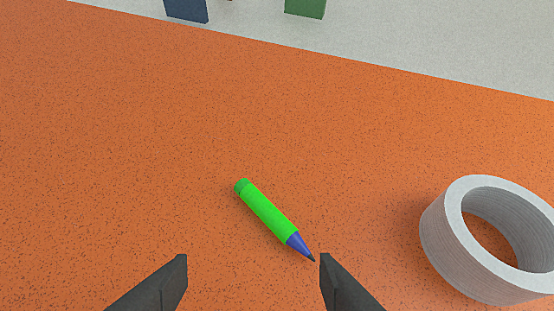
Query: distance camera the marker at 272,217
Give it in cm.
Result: around 24.5 cm
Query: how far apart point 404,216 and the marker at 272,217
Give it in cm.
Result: around 13.9 cm
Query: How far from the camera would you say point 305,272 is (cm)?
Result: around 23.3 cm
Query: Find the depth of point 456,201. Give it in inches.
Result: around 9.0 in
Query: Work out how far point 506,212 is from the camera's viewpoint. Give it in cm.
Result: around 25.3 cm
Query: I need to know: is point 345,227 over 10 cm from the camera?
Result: yes
